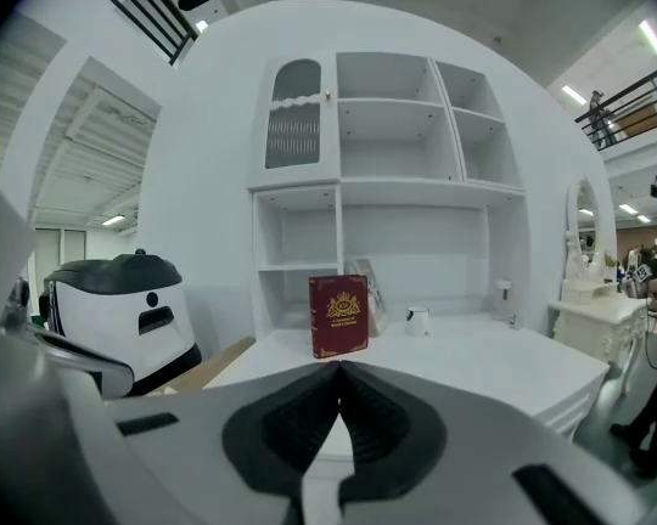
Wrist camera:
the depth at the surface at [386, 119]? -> Its depth is about 618 mm.
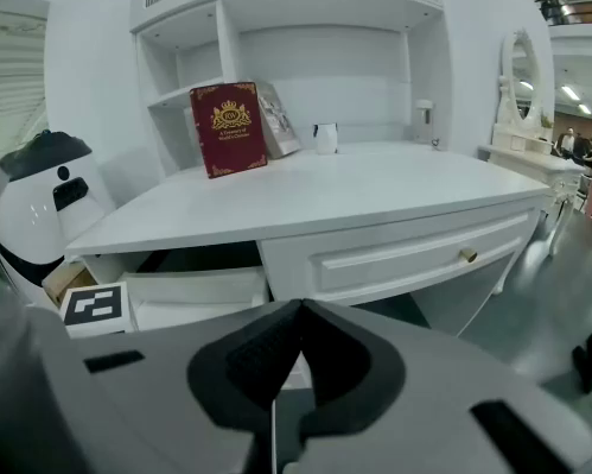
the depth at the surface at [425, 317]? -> Its depth is about 735 mm.
